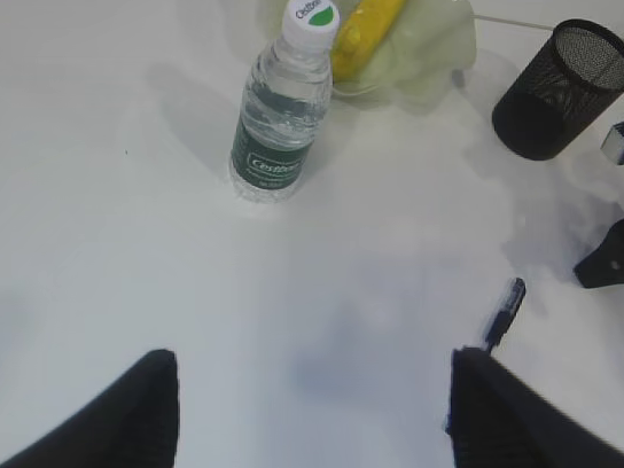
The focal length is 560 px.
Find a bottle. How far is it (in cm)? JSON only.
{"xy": [280, 103], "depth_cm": 36.3}
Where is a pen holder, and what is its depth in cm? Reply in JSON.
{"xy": [564, 86], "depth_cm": 48.0}
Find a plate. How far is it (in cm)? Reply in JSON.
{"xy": [430, 53], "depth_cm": 55.3}
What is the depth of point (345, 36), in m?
0.466
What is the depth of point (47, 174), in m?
0.427
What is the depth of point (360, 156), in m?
0.504
